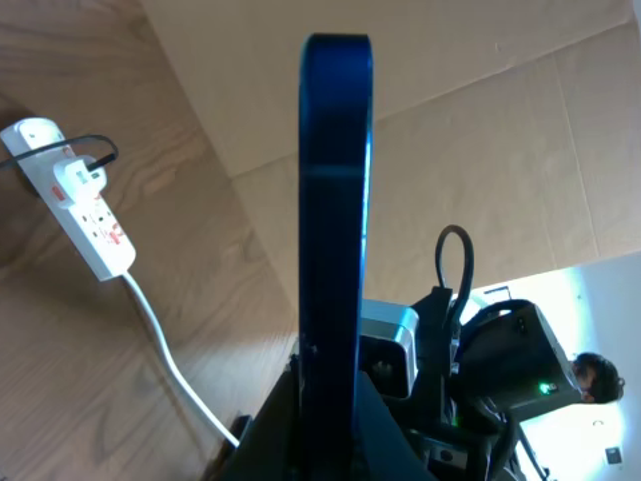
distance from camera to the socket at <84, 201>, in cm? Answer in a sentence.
Looking through the camera, the socket at <84, 201> is about 53.2 cm away.
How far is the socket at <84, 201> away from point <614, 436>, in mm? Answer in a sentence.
The vector from the socket at <84, 201> to point <614, 436> has a length of 5186 mm.
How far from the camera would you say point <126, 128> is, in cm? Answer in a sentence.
Point <126, 128> has a depth from the camera of 68.5 cm.
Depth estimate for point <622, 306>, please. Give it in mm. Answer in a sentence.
In this image, the depth of point <622, 306> is roughly 3616 mm.
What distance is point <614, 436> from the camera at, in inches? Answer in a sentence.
The range from the camera to point <614, 436> is 163.2 in.
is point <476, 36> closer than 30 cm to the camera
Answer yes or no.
no
